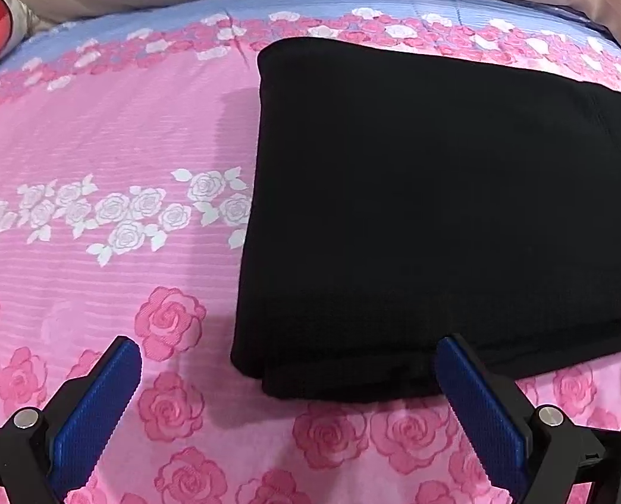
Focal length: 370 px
Depth to the rose-print bedsheet at pixel (x=48, y=170), please. I need it in inches. Leave out the unit.
9.1
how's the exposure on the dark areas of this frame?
Very dark, little detail visible.
Depth of the spot at pixel (x=458, y=218) from the viewer (inches)? Leave out the unit.
5.6
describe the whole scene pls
A folded piece of black fabric, probably a garment, lies on a pink sheet printed with pink and white roses, with a light blue band along the far edge. Two blue-padded gripper fingers come in from the bottom left and bottom right. A bit of a round red and pale object shows in the top left corner.
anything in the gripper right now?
No, the jaws are open and empty.
